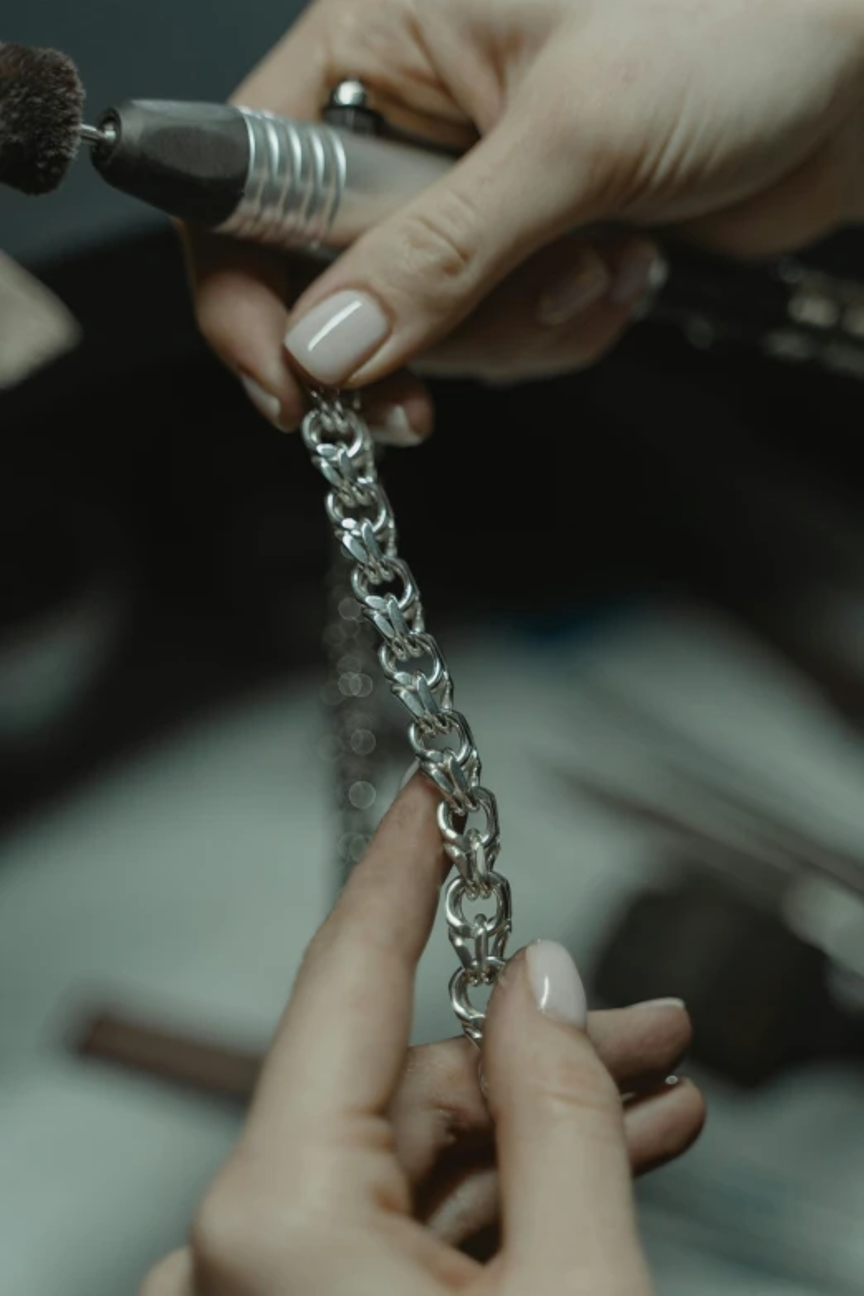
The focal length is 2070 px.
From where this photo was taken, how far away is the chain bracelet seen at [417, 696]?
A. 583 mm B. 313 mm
B.
